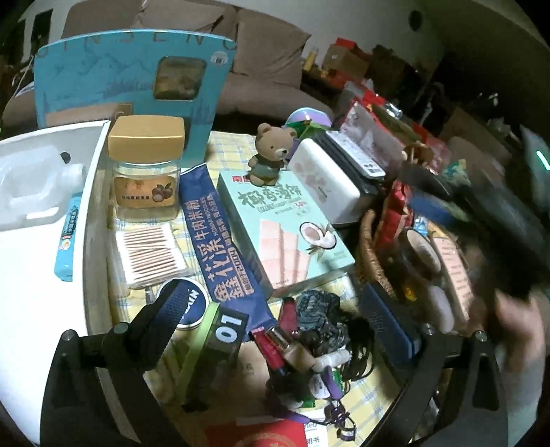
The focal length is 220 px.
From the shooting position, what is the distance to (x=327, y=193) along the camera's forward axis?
36.1 cm

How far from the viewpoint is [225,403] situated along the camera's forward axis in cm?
14.2

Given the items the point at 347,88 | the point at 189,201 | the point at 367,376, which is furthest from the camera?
the point at 347,88

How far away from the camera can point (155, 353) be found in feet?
0.225

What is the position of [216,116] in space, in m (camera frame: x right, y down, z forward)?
(-0.264, -0.481, 0.871)

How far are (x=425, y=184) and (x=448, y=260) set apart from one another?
25.0cm

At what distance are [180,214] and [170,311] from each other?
22.0 centimetres

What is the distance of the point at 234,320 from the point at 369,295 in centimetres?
13.7

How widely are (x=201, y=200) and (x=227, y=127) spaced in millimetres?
775

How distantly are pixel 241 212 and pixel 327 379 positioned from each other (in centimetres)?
21.8

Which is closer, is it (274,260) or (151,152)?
(151,152)

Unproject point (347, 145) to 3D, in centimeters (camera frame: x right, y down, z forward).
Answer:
(13.1, -14.2, 36.2)

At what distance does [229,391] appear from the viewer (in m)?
0.151

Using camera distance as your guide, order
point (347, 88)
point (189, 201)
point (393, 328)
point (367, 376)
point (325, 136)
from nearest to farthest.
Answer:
point (393, 328)
point (367, 376)
point (189, 201)
point (325, 136)
point (347, 88)

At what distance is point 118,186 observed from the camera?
200mm

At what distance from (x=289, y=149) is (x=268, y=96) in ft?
2.848

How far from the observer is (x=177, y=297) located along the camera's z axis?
9.9 centimetres

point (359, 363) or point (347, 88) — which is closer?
point (359, 363)

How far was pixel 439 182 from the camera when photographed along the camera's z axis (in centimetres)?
11.9

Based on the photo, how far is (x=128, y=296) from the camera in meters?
0.182

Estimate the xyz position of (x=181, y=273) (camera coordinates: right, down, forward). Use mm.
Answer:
(-101, 54, 216)

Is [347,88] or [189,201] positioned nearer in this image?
[189,201]

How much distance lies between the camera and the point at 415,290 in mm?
265
